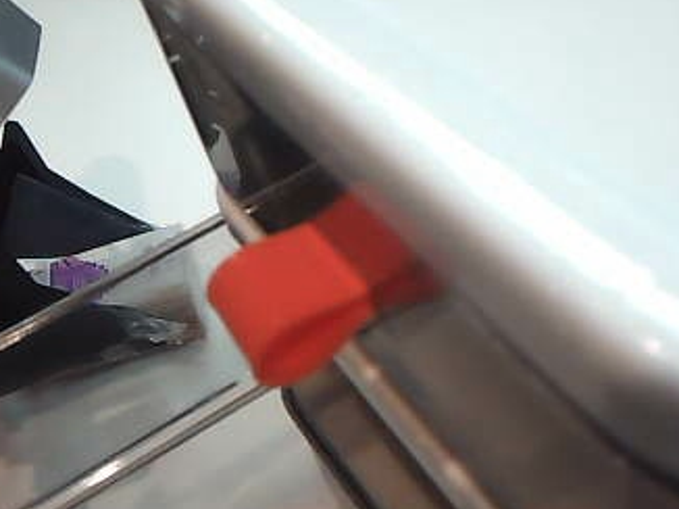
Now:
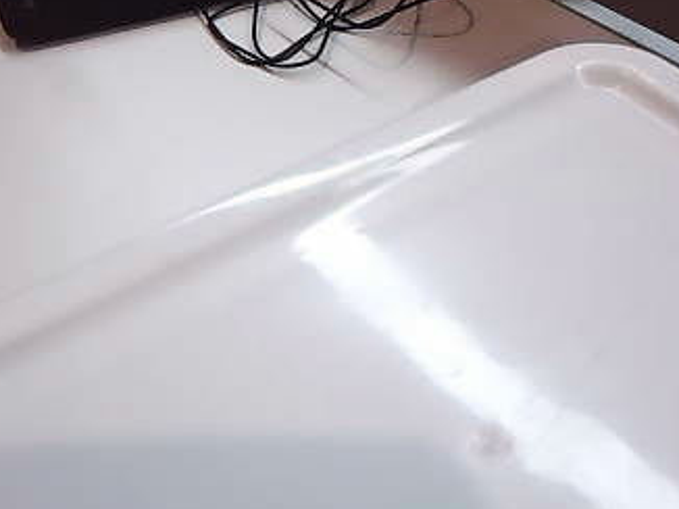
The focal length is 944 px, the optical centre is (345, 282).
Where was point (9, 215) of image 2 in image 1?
hidden
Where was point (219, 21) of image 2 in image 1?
out of view
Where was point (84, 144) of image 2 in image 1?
hidden
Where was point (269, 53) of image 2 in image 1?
out of view
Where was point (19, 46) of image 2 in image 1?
out of view
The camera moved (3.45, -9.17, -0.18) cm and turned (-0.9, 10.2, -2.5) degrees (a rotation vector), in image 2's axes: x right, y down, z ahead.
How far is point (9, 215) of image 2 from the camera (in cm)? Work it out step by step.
Match in image 1: hidden, so can't triangulate
Depth by eye ≈ 54.8 cm
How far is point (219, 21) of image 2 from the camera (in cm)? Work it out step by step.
Match in image 1: out of view, so can't triangulate
Depth by eye ≈ 67.6 cm
